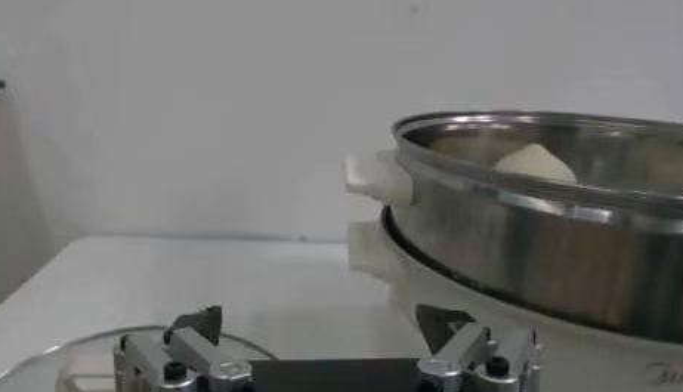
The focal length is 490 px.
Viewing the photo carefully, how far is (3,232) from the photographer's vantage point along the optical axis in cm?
67.0

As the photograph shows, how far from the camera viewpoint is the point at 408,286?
0.343 meters

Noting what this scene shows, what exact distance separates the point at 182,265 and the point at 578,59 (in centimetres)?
57.8

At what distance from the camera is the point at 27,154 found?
2.105 ft

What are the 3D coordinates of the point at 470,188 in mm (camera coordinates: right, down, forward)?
(72, -4, 283)

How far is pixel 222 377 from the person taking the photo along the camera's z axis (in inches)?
5.88

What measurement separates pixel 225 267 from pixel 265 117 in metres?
0.206

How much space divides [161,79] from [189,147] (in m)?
0.097

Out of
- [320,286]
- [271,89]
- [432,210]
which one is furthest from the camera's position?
[271,89]

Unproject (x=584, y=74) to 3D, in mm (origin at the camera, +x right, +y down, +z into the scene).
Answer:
(316, -158, 665)

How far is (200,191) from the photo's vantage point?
678mm

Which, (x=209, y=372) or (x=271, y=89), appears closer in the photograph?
(x=209, y=372)

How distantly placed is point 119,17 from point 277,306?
16.47 inches

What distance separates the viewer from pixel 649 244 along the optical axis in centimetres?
24.5

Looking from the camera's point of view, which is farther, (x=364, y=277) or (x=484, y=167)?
(x=364, y=277)

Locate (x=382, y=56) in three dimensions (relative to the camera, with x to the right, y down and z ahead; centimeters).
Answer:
(5.1, -18.0, 63.9)

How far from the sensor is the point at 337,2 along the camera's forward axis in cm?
61.5

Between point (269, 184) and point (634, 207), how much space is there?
501 millimetres

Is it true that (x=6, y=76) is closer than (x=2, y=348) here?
No

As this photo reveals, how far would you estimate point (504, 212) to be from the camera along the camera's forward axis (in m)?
0.271

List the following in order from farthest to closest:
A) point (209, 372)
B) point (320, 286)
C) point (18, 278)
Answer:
point (18, 278), point (320, 286), point (209, 372)

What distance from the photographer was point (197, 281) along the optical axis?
57.5 centimetres

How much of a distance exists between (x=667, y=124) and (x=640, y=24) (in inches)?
10.43
